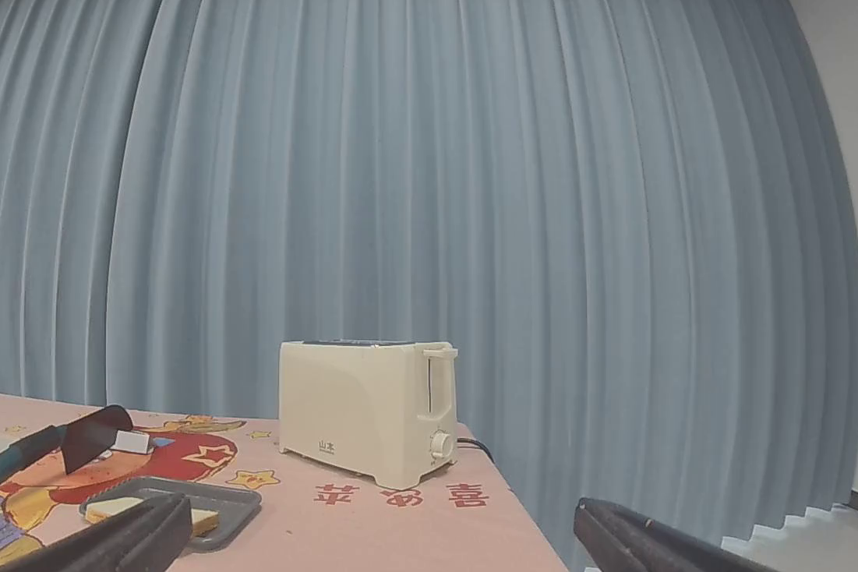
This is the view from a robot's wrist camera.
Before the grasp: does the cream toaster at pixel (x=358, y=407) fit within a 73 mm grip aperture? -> No
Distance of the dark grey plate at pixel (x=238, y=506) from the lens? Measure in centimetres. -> 36.3 cm
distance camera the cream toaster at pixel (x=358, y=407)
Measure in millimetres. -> 459 mm
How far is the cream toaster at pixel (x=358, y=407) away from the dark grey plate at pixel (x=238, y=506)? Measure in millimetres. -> 170 mm
